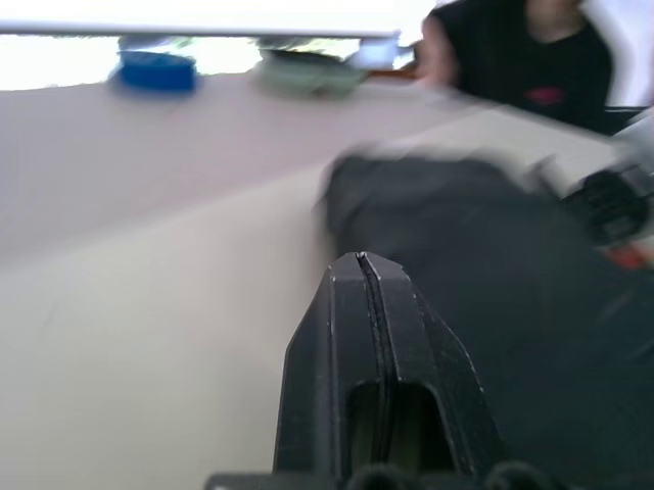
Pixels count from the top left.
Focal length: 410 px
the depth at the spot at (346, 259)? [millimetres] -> About 86 millimetres from the camera.
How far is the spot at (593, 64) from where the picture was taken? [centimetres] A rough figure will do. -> About 88 centimetres.
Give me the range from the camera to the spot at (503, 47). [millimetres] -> 944 millimetres or so.
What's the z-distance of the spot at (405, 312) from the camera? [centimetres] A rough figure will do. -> The depth is 7 centimetres.
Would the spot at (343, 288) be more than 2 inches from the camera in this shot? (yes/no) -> yes
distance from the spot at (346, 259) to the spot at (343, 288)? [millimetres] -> Looks like 15 millimetres.
